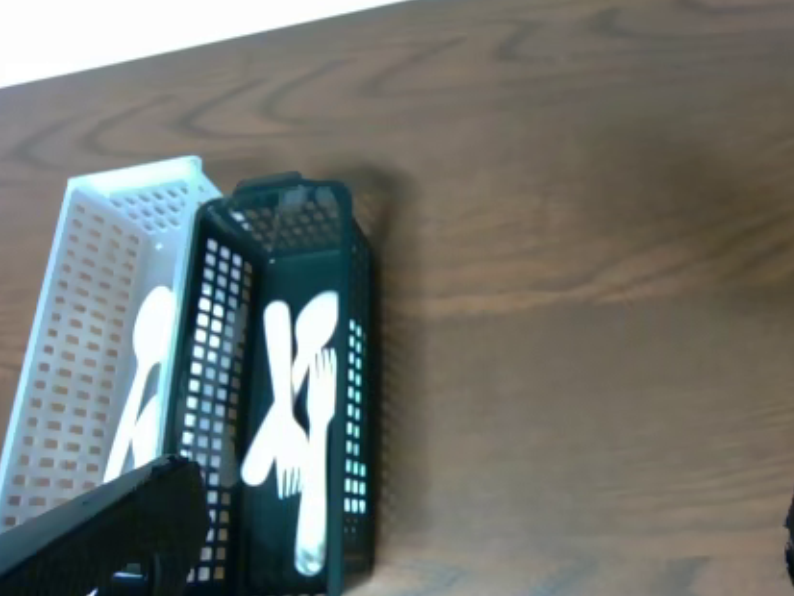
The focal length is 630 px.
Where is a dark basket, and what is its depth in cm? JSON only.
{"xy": [277, 248], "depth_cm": 52.5}
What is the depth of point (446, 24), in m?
0.61
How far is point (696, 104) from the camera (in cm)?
51.9
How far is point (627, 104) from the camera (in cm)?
53.3
